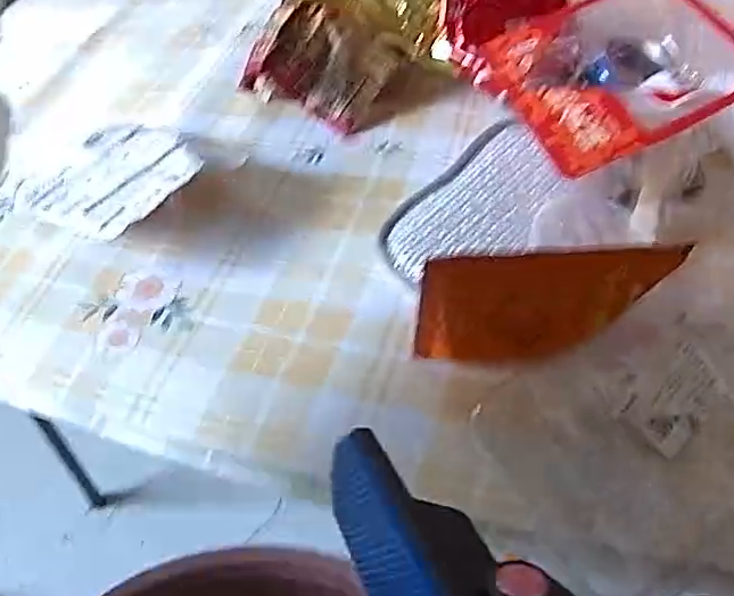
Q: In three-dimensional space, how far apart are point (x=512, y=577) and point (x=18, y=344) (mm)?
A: 349 mm
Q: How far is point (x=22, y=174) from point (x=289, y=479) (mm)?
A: 332 mm
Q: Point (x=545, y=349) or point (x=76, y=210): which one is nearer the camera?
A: point (x=545, y=349)
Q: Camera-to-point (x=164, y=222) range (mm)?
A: 418 mm
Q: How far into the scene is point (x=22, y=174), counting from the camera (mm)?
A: 474 mm
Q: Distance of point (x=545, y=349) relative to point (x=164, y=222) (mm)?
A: 241 mm
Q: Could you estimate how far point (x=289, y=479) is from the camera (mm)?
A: 300 mm
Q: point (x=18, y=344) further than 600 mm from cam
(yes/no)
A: no
